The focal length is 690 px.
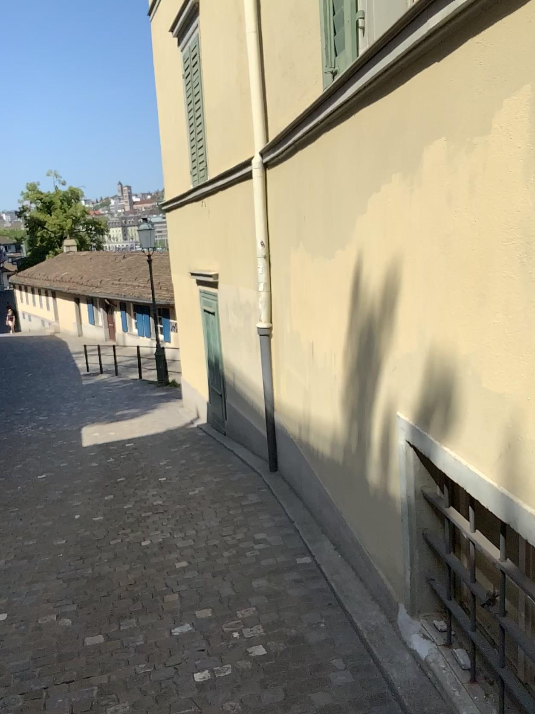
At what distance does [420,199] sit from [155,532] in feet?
11.0

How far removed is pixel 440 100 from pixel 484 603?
1.67 m

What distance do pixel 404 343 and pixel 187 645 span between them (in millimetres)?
1714

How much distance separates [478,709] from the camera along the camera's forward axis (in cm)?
223

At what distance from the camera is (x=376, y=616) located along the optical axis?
10.1ft

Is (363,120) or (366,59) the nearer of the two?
(366,59)

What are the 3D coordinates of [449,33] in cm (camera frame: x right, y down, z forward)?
(55, -98, 209)

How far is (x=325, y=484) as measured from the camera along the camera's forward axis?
169 inches

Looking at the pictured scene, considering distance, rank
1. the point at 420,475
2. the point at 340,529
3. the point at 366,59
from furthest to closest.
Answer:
the point at 340,529
the point at 366,59
the point at 420,475

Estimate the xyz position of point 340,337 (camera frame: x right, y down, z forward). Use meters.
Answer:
(0.39, -0.10, 3.59)

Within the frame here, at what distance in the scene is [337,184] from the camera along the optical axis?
355 cm

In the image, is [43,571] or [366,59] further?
[43,571]

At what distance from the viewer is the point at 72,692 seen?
2839 millimetres

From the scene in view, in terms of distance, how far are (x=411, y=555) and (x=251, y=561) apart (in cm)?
152

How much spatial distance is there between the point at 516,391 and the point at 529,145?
1.99 feet

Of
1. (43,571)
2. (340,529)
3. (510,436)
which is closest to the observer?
(510,436)

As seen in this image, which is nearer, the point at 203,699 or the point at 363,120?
the point at 203,699

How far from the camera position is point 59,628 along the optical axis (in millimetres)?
3500

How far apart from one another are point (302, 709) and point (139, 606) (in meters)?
1.41

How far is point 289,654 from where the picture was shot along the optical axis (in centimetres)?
292

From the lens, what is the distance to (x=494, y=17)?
1.82 m

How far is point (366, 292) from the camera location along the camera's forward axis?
3107 mm

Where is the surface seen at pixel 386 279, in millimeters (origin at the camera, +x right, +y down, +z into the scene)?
(488, -317, 2827)
